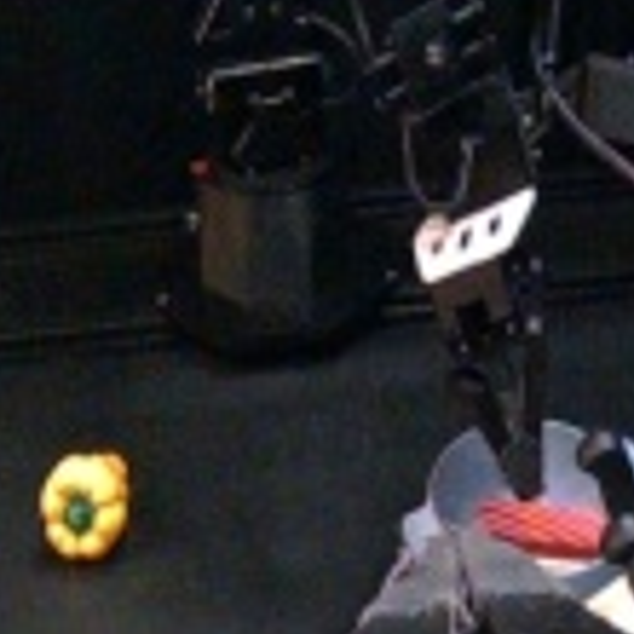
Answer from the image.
<question>From this vantage point, how far off is the surface at (112, 400)? Roughly is fine.</question>
<answer>27 inches</answer>
<question>How much is the distance from the surface at (227, 342) to the surface at (262, 342)? Roughly is fine.</question>
<answer>1 inch</answer>
<question>If you measured from the camera, would the surface at (371, 152) or the surface at (590, 268) be closer?</question>
<answer>the surface at (590, 268)</answer>
<question>Which of these two is further from the camera: the surface at (279, 619), the surface at (262, 342)?</question>
<answer>the surface at (262, 342)</answer>
<question>At what distance from the camera does the surface at (227, 342) appear? Roughly is fine.</question>
<answer>28 inches</answer>
<question>Can you tell how far the surface at (66, 412) is from the camera? Roughly is fine.</question>
<answer>27 inches</answer>
<question>What's the spatial distance between the surface at (371, 152) and the surface at (66, 412)? Roughly is fine.</question>
<answer>15 inches</answer>
